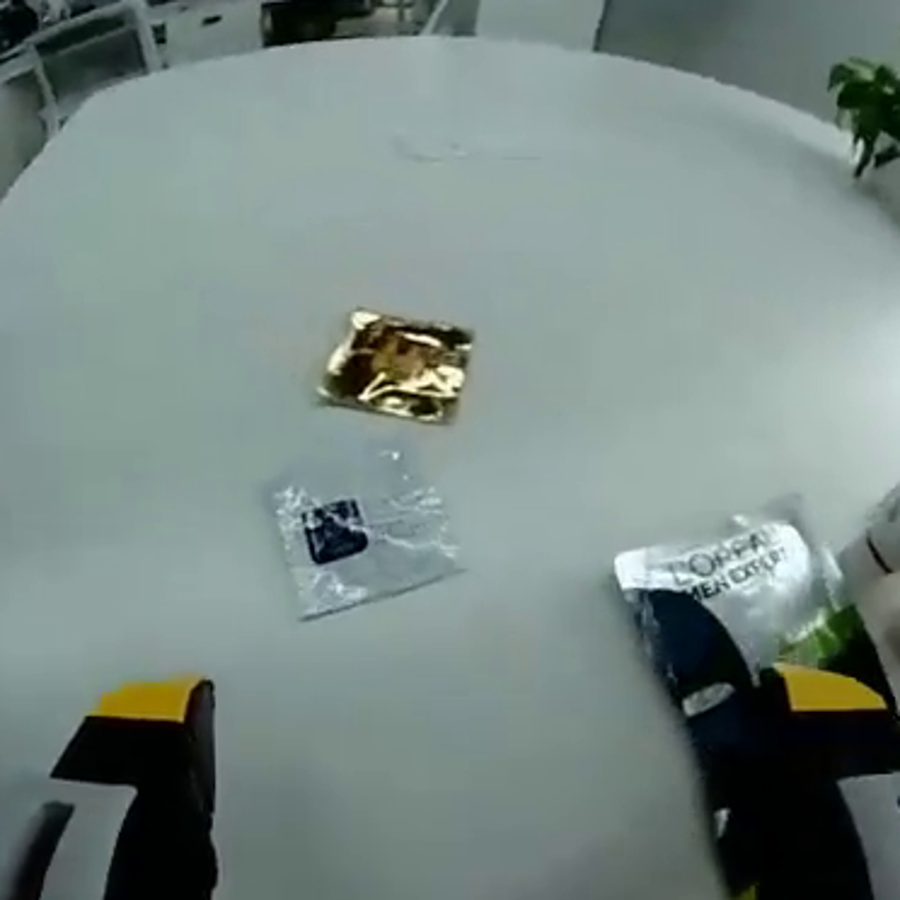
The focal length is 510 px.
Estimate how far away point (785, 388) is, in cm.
26.9
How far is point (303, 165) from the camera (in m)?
0.355
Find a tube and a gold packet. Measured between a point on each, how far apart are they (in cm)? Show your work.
Tube: at (881, 555), depth ≈ 17.0 cm
Gold packet: at (397, 366), depth ≈ 23.9 cm
Offset in the image plane ≈ 23.1 cm
Depth offset = 23.9 − 17.0 = 6.9 cm
Total distance = √(offset in the image plane² + depth offset²) = √(23.1² + 6.9²) = 24.1 cm
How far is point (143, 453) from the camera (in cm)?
19.5
